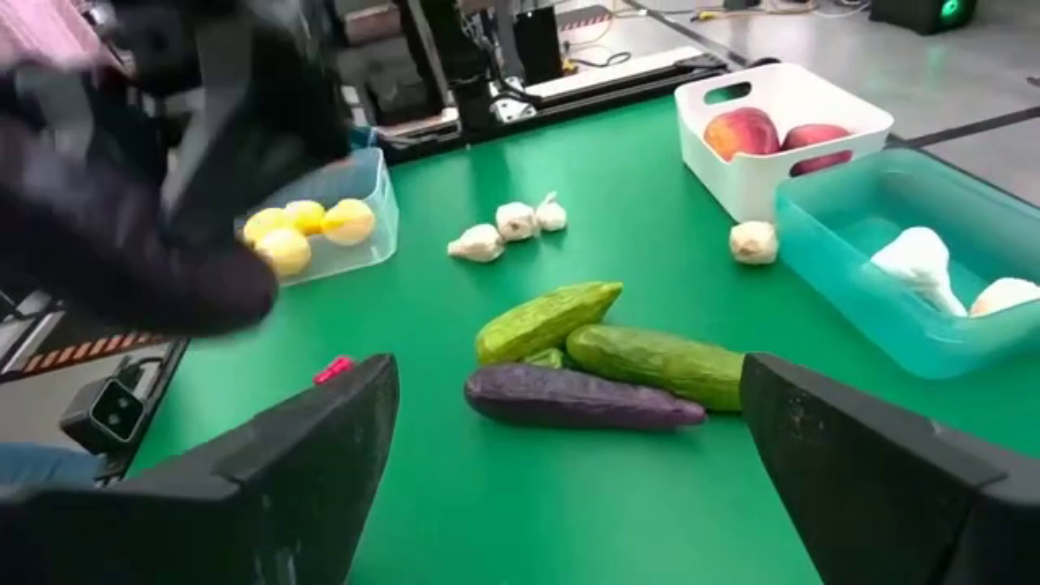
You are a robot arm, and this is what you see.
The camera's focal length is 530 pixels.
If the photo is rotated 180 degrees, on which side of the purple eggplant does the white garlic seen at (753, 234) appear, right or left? Left.
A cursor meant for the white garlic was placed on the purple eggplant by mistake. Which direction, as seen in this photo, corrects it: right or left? Right.
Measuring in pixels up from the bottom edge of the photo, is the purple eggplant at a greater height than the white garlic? No.
